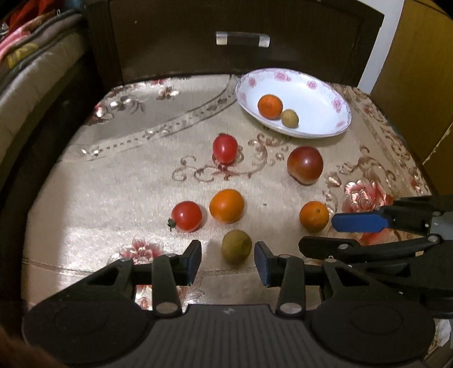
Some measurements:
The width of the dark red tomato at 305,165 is 42 mm.
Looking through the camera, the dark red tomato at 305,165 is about 214 mm away.
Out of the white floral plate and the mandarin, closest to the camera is the mandarin.
